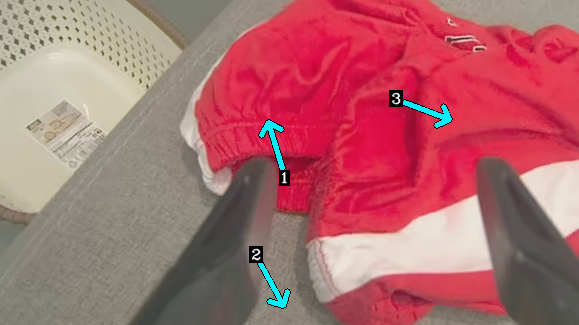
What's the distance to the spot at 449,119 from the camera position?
0.204 meters

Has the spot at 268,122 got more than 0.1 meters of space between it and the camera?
yes

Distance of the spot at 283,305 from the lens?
0.228 meters

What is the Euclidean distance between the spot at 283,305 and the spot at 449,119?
0.105 meters

